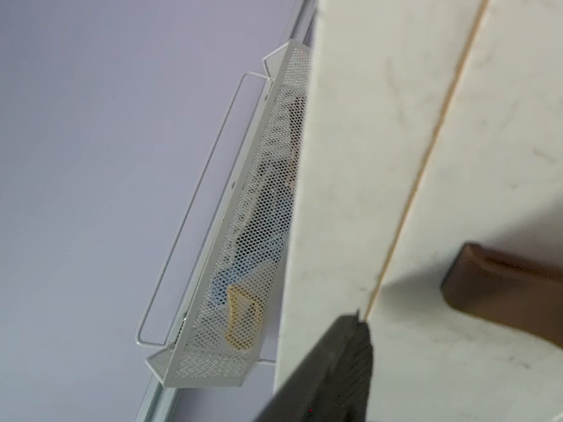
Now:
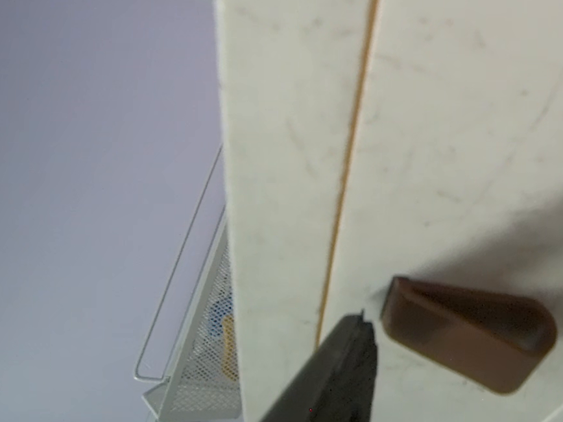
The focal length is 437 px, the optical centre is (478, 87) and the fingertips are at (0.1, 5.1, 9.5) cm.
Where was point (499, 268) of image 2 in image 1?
out of view
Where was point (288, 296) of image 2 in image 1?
[349, 260]
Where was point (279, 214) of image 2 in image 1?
[357, 168]
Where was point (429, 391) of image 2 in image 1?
[471, 366]
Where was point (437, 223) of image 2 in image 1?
[525, 186]
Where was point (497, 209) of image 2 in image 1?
out of view
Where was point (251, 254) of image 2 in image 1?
[317, 211]
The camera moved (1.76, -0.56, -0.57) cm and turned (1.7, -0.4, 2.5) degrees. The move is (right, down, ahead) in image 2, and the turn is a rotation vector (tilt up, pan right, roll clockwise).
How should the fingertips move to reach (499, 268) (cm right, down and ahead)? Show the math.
In image 1: out of view, so can't triangulate
Estimated depth ≈ 9.2 cm
Right of the camera ≈ 0.4 cm
Down from the camera ≈ 3.6 cm
From the fingertips = (right, down, depth) − fingertips = (0.4, 3.6, 9.2) − (0.1, 5.1, 9.5) = (0.3, -1.5, -0.3) cm
Between the fingers? maybe
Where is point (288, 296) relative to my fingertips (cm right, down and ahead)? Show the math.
In image 1: (349, 260)
Lens distortion: small
Corrected for the turn = (349, 260) rotated by (-1.7, 0.4, -2.5) degrees = (359, 280)
Shift in x = 359 − 288 = 71 px
Pixels from centre = 359 − 478 = -119 px
Depth = (focal length × move right − pixels from centre × move ahead) / shift = (437 × 1.76 − (-119) × (-0.57)) / 71 = (769.12 − 67.83) / 71 = 701.29 / 71 = 9.9 cm
Right of the camera ≈ -4.3 cm
Down from the camera ≈ 4.4 cm
From the fingertips = (right, down, depth) − fingertips = (-4.3, 4.4, 9.9) − (0.1, 5.1, 9.5) = (-4.4, -0.7, 0.4) cm
Between the fingers? maybe
